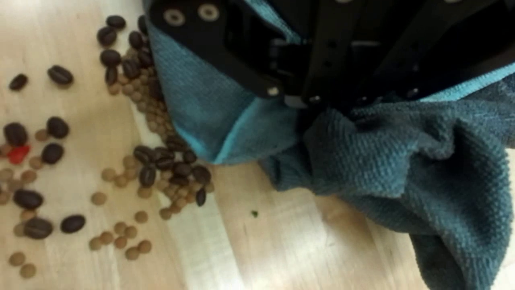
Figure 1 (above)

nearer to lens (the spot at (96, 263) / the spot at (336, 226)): The spot at (96, 263).
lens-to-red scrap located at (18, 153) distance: 17 centimetres.
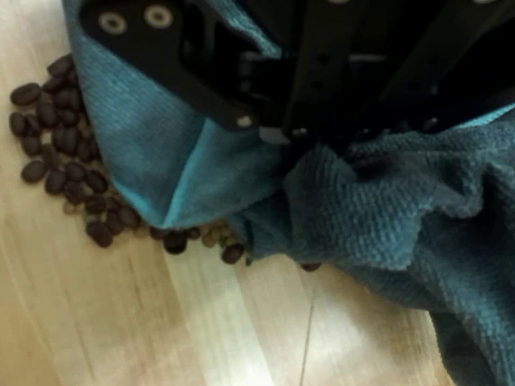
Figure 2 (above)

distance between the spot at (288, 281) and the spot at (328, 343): 4 centimetres.
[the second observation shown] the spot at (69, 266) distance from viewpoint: 20 centimetres.
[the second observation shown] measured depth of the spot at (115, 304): 20 centimetres.
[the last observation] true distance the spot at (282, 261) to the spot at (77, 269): 11 centimetres.
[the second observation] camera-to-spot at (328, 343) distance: 22 centimetres.
